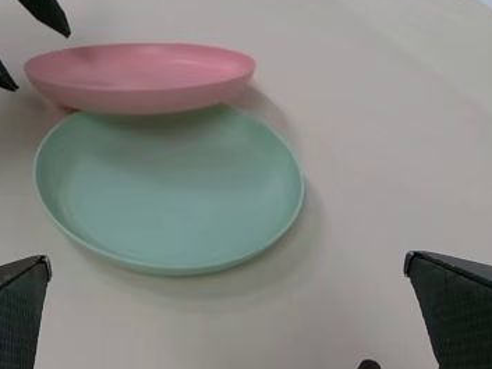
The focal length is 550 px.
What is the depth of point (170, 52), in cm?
50.6
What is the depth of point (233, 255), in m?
0.353
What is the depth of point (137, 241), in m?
0.355
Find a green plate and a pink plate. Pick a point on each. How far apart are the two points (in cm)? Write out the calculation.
Green plate: pixel (186, 192), depth ~ 39.2 cm
Pink plate: pixel (117, 70), depth ~ 49.0 cm
Difference in the image plane ~ 12.9 cm
Depth difference = 49.0 - 39.2 = 9.8 cm
Total distance = sqrt(difference in the image plane**2 + depth difference**2) = sqrt(12.9**2 + 9.8**2) = 16.2 cm
